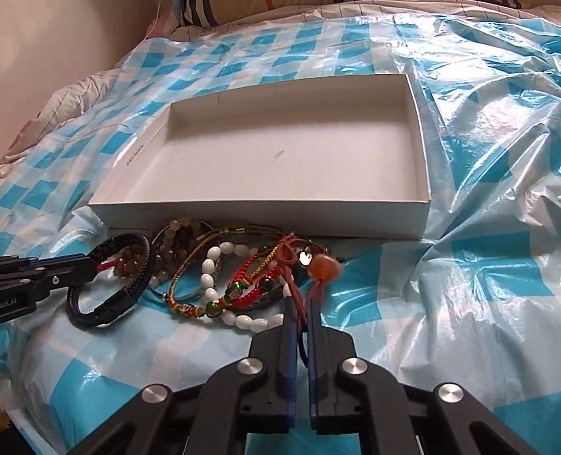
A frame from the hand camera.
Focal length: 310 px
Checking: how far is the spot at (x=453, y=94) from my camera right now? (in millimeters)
It's 249 millimeters away.
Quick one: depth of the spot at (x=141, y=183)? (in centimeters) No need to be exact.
It's about 32 centimeters away.
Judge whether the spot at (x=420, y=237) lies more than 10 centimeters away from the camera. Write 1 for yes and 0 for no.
1
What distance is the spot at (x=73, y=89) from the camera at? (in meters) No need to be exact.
0.62 meters.
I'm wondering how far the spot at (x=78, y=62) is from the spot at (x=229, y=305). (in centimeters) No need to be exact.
Roughly 111 centimeters.
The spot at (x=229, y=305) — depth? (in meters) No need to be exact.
Looks like 0.16 meters.
